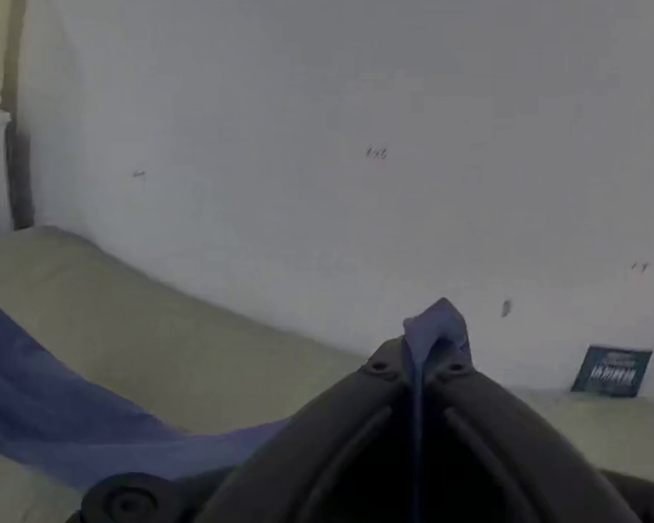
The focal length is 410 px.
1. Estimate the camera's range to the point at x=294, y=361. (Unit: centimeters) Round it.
91 centimeters
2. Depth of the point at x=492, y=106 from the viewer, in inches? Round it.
27 inches
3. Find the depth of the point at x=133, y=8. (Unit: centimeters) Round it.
87 centimeters
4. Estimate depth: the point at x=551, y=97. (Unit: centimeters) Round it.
63 centimeters
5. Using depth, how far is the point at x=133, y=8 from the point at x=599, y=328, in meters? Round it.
1.40 meters
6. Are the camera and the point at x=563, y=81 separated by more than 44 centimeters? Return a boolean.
True
